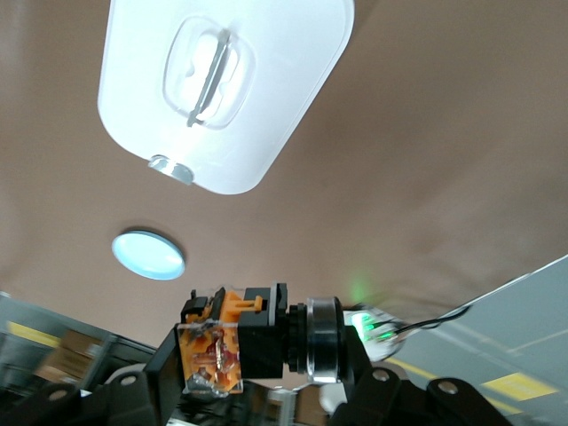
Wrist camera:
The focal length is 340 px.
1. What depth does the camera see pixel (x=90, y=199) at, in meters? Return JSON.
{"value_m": 0.810}
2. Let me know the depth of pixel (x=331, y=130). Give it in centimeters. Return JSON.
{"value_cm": 60.2}
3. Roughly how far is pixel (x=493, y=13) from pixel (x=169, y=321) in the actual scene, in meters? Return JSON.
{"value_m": 1.189}
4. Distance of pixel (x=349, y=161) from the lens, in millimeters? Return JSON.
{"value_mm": 643}
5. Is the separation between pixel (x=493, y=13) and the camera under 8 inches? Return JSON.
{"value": false}
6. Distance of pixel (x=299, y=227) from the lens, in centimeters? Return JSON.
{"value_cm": 77.9}
